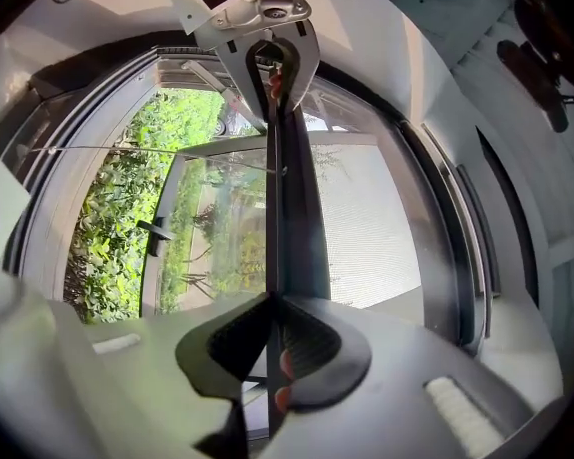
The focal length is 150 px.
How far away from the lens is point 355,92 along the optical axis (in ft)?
0.997

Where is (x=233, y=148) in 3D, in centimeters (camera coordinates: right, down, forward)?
(-18.4, -28.1, 46.3)

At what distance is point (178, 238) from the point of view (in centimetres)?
38.9

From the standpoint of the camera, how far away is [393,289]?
1.099 feet

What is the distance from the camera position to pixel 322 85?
11.07 inches

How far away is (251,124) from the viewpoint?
1.319 feet

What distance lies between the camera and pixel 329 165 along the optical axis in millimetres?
447

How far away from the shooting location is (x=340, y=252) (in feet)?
1.219

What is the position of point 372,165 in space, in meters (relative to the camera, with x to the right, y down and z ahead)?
(0.286, -0.207, 0.443)

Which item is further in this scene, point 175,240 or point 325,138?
point 325,138

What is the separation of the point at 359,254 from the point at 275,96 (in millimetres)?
373

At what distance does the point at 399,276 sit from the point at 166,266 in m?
0.647

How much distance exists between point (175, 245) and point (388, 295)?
23.44 inches

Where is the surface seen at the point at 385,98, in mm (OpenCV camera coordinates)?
(315, -397, 329)

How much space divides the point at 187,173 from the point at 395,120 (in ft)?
2.491

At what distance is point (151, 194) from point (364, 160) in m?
0.804

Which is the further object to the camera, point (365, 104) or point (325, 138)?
point (325, 138)

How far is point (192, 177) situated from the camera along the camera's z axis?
45.6 cm

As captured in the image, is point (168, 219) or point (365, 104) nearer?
point (365, 104)

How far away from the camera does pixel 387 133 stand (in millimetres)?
420

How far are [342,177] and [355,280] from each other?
11.56 inches
